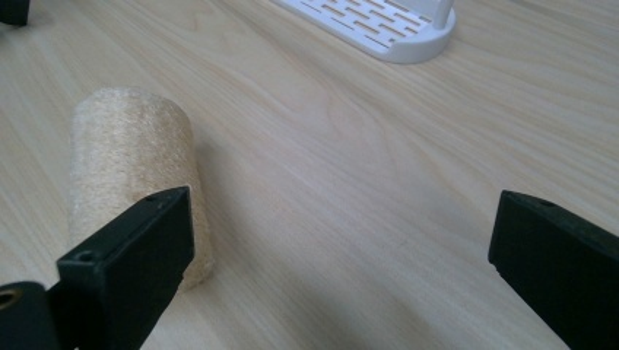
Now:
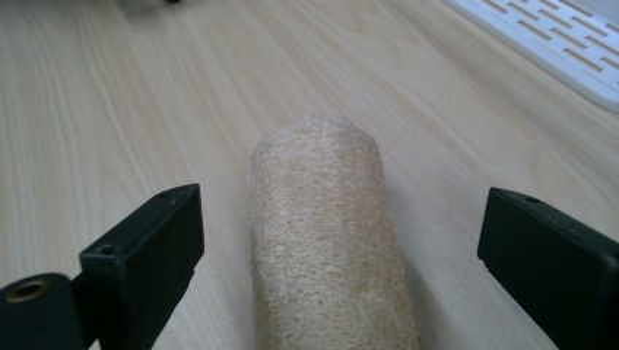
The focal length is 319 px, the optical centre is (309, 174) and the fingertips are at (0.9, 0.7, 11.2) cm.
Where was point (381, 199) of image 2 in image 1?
[183, 146]
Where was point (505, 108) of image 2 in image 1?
[310, 71]
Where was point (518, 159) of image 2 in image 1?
[317, 106]
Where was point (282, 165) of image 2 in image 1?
[82, 126]
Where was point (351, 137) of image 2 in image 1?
[141, 99]
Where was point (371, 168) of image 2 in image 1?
[163, 120]
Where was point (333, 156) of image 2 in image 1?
[121, 112]
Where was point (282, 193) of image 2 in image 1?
[81, 145]
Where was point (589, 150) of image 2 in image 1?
[368, 91]
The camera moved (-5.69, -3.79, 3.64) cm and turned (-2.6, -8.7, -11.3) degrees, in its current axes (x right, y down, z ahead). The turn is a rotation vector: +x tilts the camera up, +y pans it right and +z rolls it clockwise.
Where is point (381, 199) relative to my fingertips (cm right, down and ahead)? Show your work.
In image 1: (183, 146)
Lens distortion: small
Corrected for the turn = (183, 146) rotated by (2.6, 8.7, 11.3) degrees = (244, 114)
Disparity in x = 244 - 381 = -137 px
Pixels from centre = 244 - 309 = -65 px
Depth = (focal length * move right - pixels from centre * move ahead) / disparity = (319 * (-5.69) - (-65) * 3.64) / (-137) = (-1815.11 - (-236.6)) / (-137) = -1578.51 / (-137) = 11.5 cm
Right of the camera = (x - centre x) * depth / focal length = (381 - 309) * 11.5 / 319 = 2.6 cm
Down from the camera = (y - centre y) * depth / focal length = (199 - 174) * 11.5 / 319 = 0.9 cm
From the fingertips = (right, down, depth) - fingertips = (2.6, 0.9, 11.5) - (0.9, 0.7, 11.2) = (1.7, 0.2, 0.3) cm
Would closing now pinch that exact spot? yes
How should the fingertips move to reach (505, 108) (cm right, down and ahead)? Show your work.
In image 1: (310, 71)
Lens distortion: small
Corrected for the turn = (310, 71) rotated by (2.6, 8.7, 11.3) degrees = (381, 60)
Disparity in x = 381 - 505 = -124 px
Pixels from centre = 381 - 309 = 72 px
Depth = (focal length * move right - pixels from centre * move ahead) / disparity = (319 * (-5.69) - 72 * 3.64) / (-124) = (-1815.11 - 262.08) / (-124) = -2077.19 / (-124) = 16.8 cm
Right of the camera ≈ 10.5 cm
Down from the camera ≈ -3.5 cm
From the fingertips = (right, down, depth) - fingertips = (10.5, -3.5, 16.8) - (0.9, 0.7, 11.2) = (9.6, -4.2, 5.6) cm
Would closing now pinch that exact spot? no
